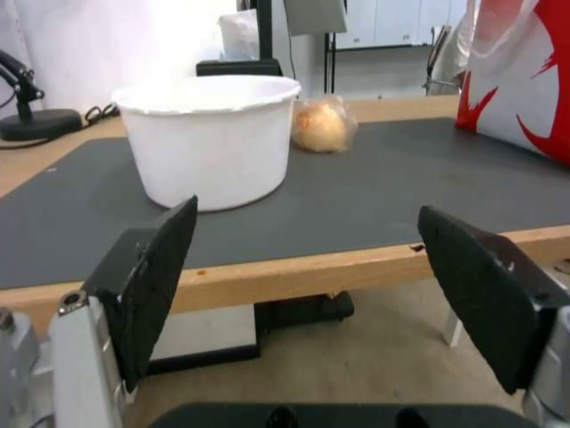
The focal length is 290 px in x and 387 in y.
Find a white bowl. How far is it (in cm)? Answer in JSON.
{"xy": [208, 137], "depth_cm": 28.9}
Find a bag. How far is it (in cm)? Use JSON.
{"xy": [515, 96], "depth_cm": 43.7}
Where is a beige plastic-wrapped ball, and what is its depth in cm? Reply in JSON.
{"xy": [323, 126], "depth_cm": 46.3}
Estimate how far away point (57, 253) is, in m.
0.274
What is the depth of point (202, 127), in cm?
28.2
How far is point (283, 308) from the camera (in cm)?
131.3
